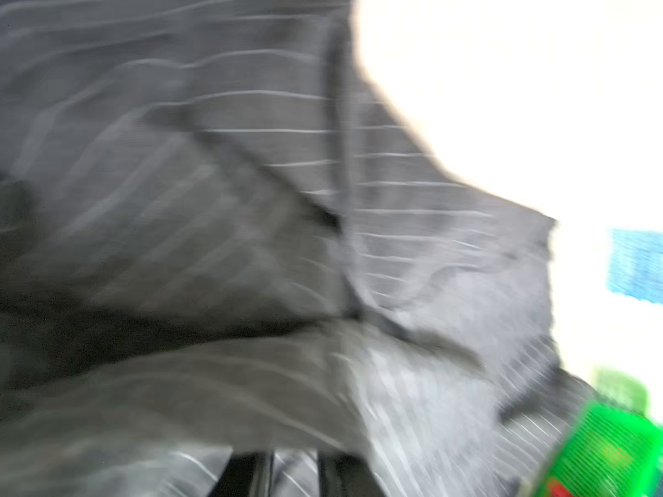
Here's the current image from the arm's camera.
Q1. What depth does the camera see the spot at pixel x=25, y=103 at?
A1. 6.8 cm.

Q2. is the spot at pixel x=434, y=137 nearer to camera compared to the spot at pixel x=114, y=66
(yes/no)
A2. No.

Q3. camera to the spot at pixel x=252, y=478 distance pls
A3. 6.0 cm.

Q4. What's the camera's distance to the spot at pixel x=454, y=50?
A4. 18.1 cm.

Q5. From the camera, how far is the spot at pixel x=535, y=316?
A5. 32.8 cm.

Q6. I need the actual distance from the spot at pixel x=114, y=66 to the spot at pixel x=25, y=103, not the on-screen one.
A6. 2.6 cm.

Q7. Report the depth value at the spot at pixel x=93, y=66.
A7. 7.4 cm.

